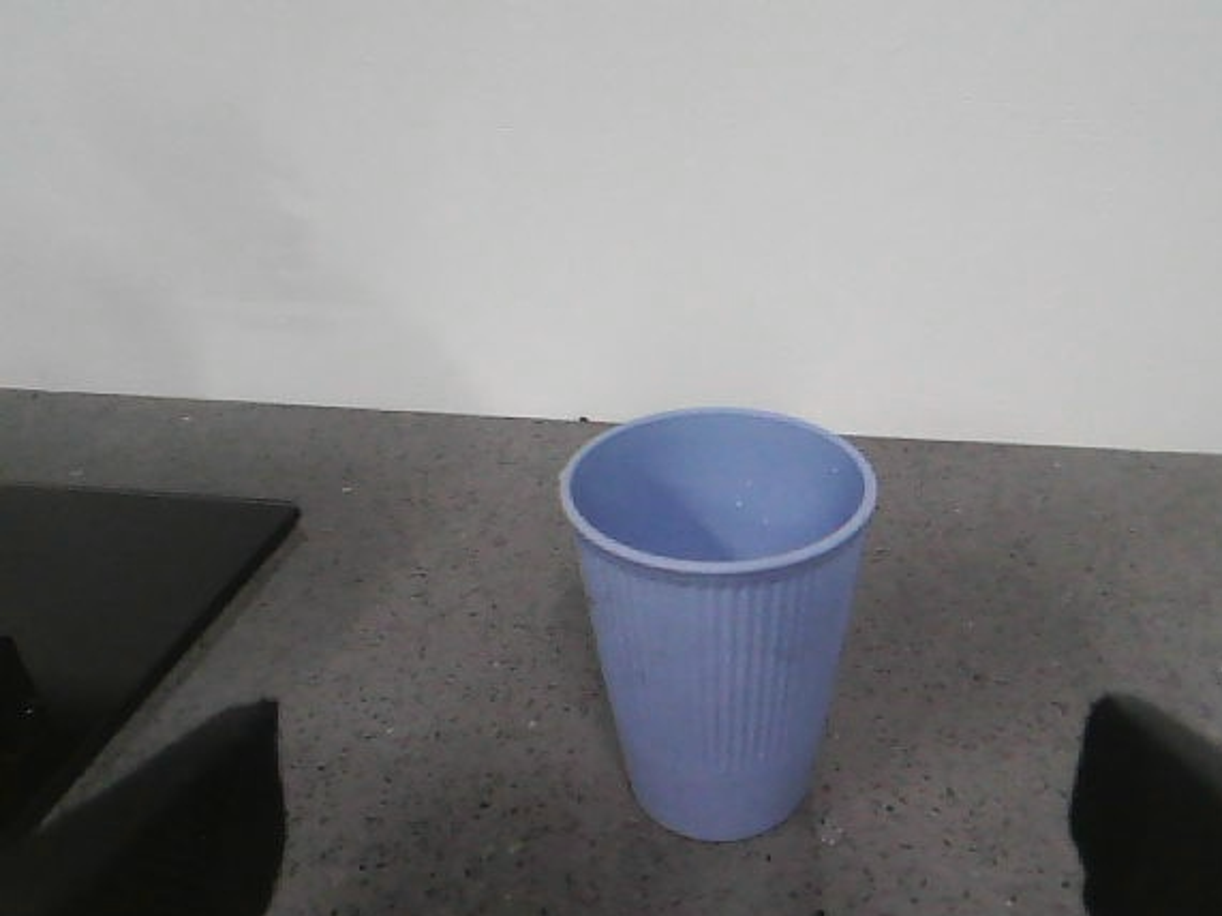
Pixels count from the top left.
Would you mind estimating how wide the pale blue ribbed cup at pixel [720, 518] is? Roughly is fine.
Around 7 cm
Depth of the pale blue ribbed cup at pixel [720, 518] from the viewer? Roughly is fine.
Around 32 cm
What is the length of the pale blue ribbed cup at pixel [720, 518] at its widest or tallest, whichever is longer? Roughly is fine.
Around 12 cm
